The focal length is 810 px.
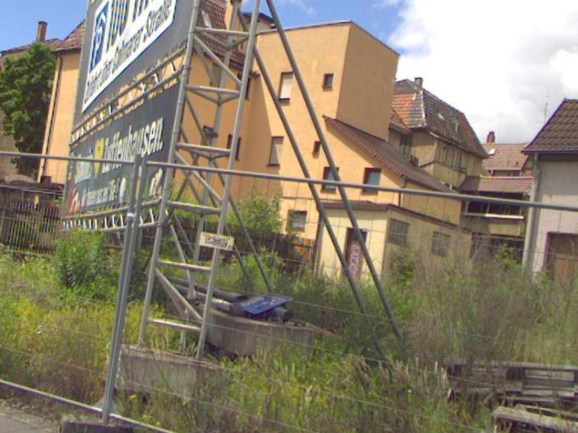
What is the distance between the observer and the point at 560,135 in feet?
67.2

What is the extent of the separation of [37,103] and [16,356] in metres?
43.9

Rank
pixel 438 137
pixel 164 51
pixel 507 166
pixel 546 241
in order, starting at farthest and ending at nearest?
pixel 507 166, pixel 438 137, pixel 546 241, pixel 164 51

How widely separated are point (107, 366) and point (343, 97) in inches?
1325

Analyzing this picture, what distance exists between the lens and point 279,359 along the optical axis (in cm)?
661

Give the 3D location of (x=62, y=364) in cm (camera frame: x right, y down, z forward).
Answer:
(-189, 118, 654)

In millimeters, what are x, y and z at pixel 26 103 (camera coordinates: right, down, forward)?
(-15761, -6508, 47420)

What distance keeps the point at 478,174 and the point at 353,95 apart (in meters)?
28.3

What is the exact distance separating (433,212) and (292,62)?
2697cm

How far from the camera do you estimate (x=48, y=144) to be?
45132mm

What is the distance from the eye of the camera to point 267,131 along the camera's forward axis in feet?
137

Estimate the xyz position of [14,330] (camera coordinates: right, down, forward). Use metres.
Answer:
(-2.35, 0.94, 6.70)

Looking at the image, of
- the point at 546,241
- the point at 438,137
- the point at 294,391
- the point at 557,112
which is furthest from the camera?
the point at 438,137

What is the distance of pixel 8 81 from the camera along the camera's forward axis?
48803 mm

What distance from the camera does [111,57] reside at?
10547 mm

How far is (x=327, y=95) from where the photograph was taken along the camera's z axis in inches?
1559

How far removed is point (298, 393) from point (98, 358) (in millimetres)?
1847

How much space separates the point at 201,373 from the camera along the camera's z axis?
21.8ft

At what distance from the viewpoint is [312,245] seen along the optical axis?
34.2 m

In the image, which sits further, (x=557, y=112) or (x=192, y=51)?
(x=557, y=112)

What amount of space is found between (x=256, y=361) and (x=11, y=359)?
7.24 ft

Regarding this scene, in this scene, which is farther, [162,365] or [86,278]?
[86,278]

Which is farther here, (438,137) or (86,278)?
(438,137)
